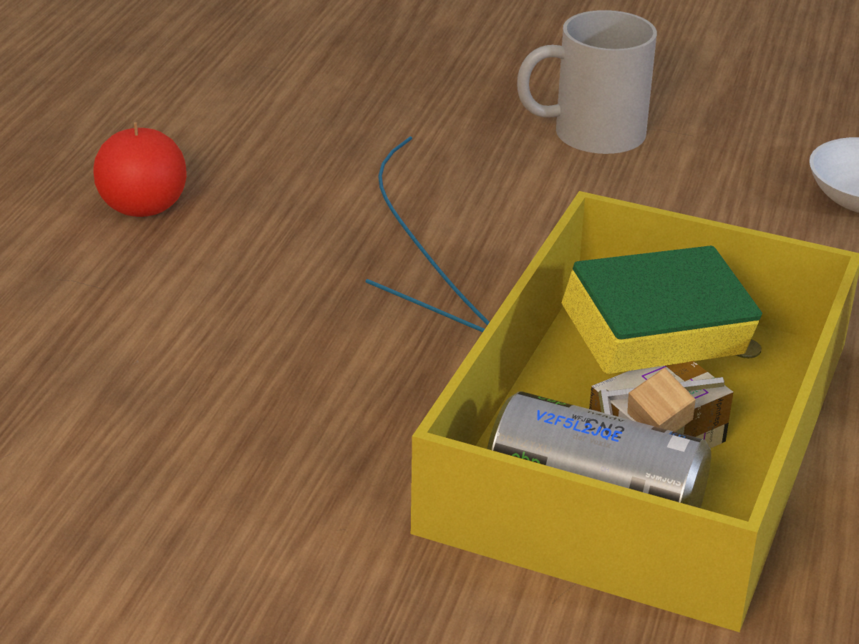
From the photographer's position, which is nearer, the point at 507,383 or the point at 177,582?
the point at 177,582

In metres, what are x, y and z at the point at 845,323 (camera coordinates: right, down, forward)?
(0.278, 0.001, 1.106)

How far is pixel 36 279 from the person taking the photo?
1.20 m

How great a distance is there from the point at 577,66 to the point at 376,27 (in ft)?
0.95

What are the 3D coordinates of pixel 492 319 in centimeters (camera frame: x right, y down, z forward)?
(4.0, -0.2, 103.6)

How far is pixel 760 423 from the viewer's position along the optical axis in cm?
107.0

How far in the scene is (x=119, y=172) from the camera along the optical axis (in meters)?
1.23

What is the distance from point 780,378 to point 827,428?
5.4 cm

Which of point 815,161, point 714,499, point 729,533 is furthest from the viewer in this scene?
point 815,161

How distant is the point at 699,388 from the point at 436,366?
192mm

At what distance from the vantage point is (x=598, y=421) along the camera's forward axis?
0.96 m

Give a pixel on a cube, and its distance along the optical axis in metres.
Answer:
[661,402], 0.980 metres

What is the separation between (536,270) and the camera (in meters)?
1.08

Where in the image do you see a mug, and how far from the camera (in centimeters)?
[598,81], 132.8 centimeters

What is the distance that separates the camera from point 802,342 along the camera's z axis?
45.10 inches

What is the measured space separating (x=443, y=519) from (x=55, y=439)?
0.26 metres

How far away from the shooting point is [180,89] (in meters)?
1.45

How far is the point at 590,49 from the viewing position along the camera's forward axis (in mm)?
1315
